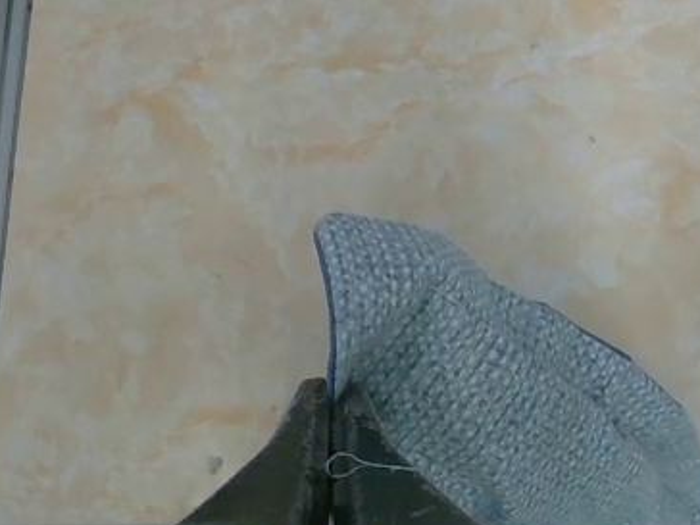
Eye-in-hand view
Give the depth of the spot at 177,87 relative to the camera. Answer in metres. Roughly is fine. 0.43
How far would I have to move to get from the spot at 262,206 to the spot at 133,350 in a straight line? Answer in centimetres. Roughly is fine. 10
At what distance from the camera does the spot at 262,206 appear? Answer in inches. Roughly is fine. 16
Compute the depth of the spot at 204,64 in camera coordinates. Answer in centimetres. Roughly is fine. 43
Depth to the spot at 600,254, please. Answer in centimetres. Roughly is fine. 36
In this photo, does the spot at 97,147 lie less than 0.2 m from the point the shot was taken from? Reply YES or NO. NO
